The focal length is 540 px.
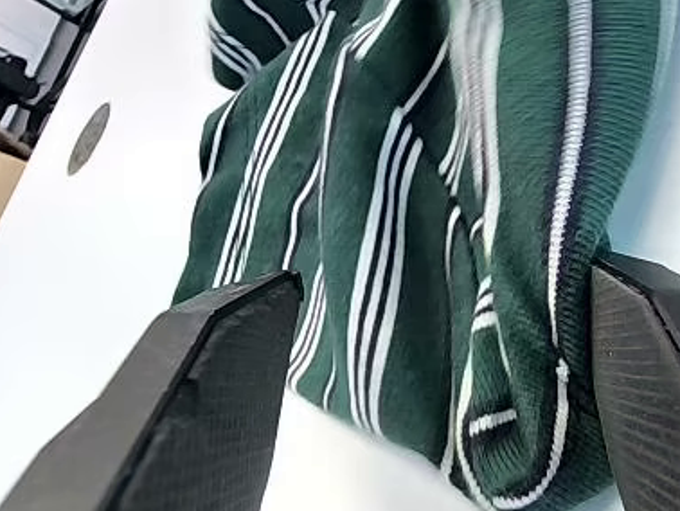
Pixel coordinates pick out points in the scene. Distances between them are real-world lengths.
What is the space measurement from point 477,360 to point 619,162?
44 mm

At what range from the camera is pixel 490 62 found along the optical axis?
0.350ft

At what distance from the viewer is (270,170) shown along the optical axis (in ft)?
0.696

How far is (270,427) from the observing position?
0.292 ft

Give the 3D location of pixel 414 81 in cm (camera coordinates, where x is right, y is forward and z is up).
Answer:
(2.0, 14.3, 4.6)

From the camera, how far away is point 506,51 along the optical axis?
0.104 meters

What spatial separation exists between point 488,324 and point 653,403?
0.125ft

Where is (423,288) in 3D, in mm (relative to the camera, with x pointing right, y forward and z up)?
(20, 128, -8)

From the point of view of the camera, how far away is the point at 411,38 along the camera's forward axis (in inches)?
5.52

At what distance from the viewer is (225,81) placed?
0.897 feet

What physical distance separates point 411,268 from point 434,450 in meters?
0.042

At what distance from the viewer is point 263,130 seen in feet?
0.740

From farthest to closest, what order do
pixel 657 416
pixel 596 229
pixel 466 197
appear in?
pixel 466 197 → pixel 596 229 → pixel 657 416

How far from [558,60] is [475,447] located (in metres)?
0.073

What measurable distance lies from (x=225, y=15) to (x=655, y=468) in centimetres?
24.1

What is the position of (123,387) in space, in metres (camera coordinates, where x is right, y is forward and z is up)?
(-0.024, 0.065, -0.015)

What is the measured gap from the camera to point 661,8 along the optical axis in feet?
0.308

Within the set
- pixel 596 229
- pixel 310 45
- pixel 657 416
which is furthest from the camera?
pixel 310 45

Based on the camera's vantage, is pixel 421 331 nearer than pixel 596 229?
No

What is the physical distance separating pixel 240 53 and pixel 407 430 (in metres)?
0.198

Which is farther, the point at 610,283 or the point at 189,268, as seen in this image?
the point at 189,268

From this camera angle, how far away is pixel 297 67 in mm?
219

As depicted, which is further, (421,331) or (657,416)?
(421,331)
